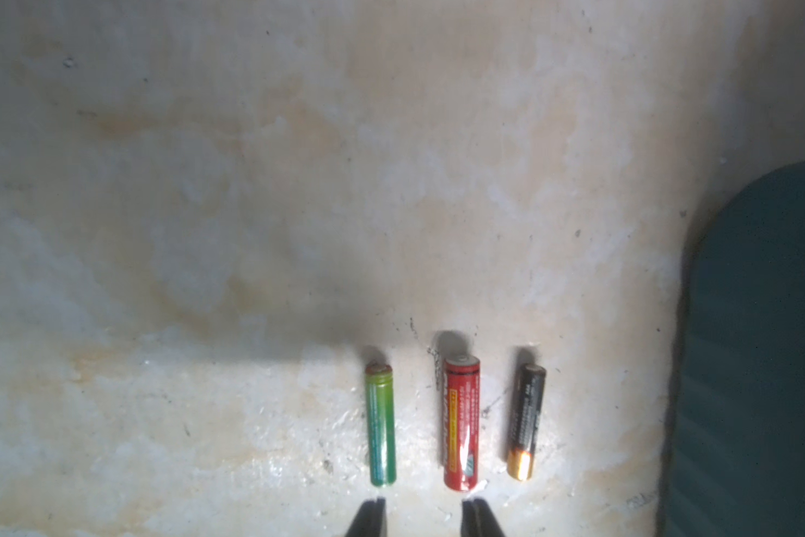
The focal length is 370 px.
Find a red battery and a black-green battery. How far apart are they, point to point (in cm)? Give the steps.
Red battery: at (459, 366), depth ~ 12.8 cm
Black-green battery: at (379, 371), depth ~ 13.0 cm
Offset across the image ~ 2.8 cm
Depth offset = 13.0 - 12.8 = 0.2 cm
Straight-line distance = sqrt(offset across the image**2 + depth offset**2) = sqrt(2.8**2 + 0.2**2) = 2.8 cm
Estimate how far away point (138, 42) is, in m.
0.107
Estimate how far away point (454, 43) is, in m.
0.119
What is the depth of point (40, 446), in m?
0.124
